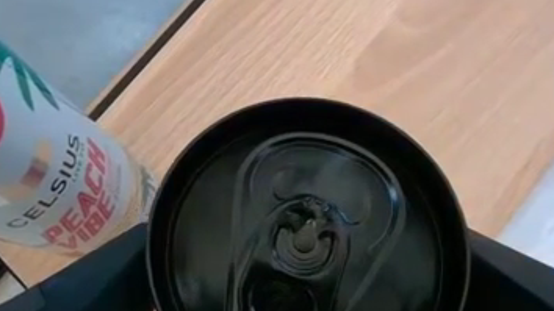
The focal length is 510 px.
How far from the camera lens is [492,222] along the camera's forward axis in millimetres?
229

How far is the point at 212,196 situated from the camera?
0.316 ft

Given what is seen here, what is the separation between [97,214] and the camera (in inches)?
6.95

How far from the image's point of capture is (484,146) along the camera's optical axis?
24.0 cm

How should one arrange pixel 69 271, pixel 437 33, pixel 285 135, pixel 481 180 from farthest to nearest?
pixel 437 33 → pixel 481 180 → pixel 285 135 → pixel 69 271

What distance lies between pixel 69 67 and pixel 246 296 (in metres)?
1.311

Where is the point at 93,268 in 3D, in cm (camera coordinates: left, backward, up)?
(3.0, -7.9, -1.8)

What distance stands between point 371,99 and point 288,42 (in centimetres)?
5.3

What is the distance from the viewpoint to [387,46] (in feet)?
0.855

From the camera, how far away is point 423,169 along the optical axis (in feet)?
0.319

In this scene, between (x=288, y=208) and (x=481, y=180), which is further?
(x=481, y=180)

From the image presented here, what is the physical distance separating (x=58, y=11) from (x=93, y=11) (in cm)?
10.2

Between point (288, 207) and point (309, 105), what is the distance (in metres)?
0.020

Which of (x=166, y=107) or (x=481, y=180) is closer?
(x=481, y=180)

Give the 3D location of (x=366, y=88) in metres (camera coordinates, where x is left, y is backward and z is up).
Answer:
(-0.043, -0.255, 0.033)

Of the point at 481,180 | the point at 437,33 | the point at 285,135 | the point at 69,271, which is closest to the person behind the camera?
the point at 69,271

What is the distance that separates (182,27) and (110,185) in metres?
0.131

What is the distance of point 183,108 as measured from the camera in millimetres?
264

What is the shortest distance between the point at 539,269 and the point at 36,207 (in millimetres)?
130

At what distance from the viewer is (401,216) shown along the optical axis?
9.5 cm

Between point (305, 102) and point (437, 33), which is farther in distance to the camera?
point (437, 33)

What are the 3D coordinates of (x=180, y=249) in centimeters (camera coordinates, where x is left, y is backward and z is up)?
(1.8, -9.3, -1.7)

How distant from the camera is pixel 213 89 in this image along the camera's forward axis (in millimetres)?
265
